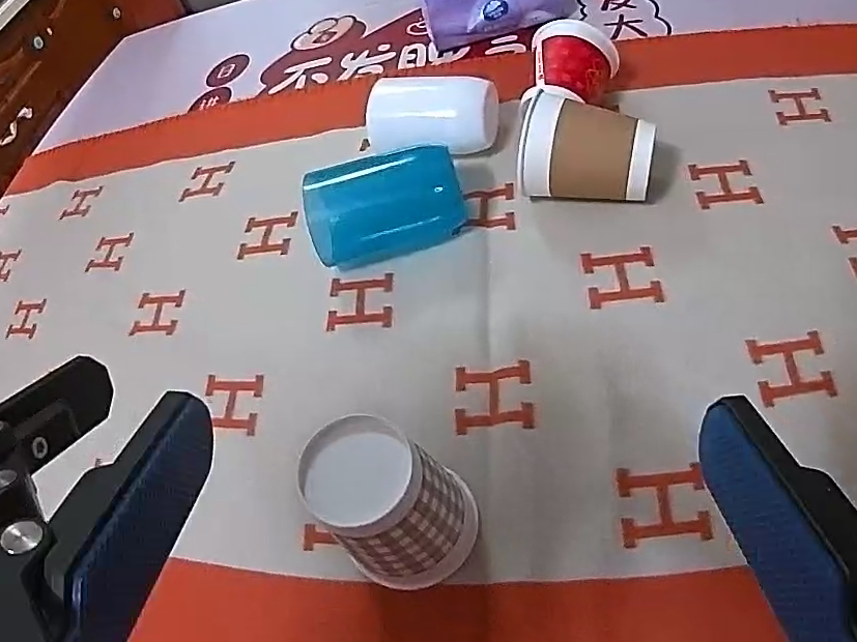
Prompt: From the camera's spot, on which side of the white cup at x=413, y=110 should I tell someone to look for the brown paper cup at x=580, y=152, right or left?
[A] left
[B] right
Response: B

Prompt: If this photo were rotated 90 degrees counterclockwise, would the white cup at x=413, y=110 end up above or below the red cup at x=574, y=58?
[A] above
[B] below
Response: B

